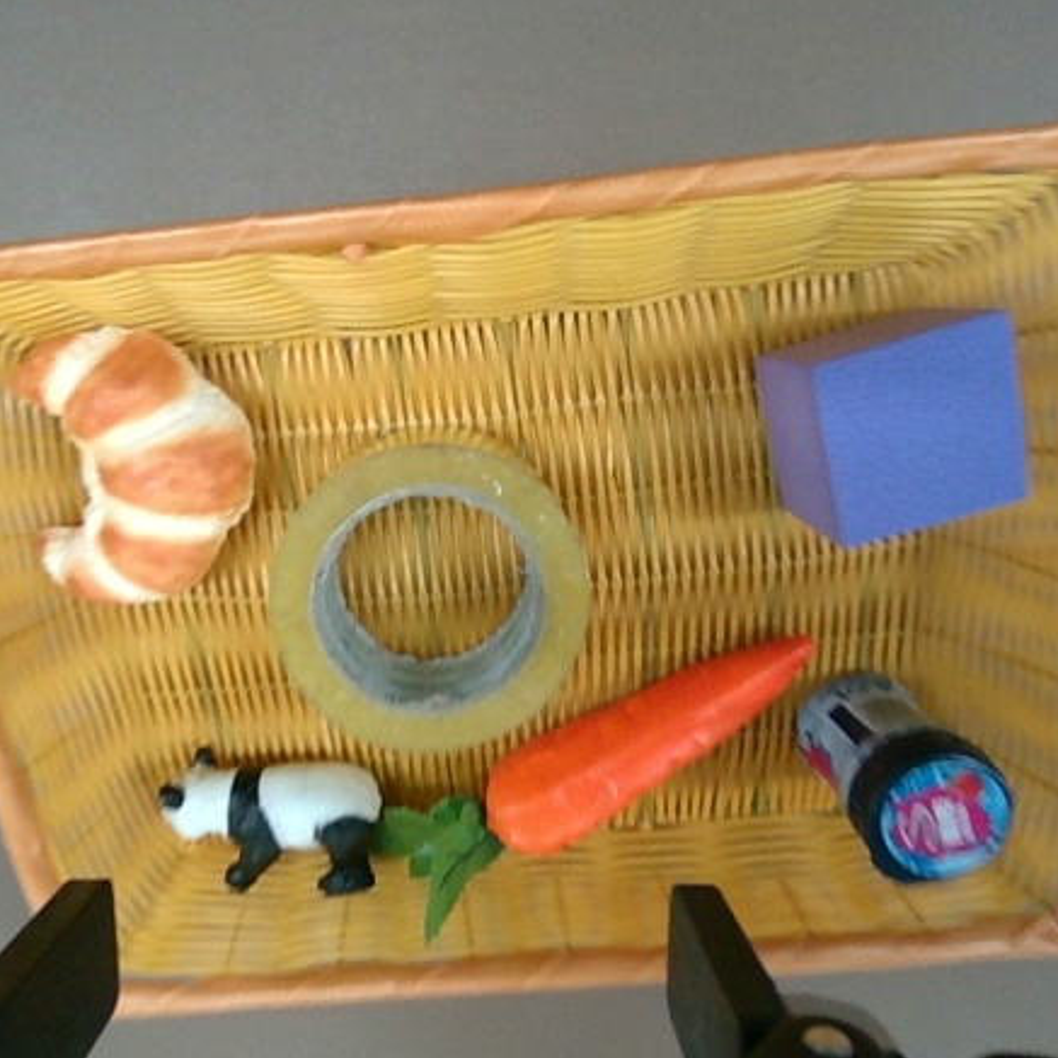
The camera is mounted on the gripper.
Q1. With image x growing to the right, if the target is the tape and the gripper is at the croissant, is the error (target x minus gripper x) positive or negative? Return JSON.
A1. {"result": "positive"}

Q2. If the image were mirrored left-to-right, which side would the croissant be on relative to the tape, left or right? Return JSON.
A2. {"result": "right"}

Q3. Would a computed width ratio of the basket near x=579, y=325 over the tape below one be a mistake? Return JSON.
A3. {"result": "yes"}

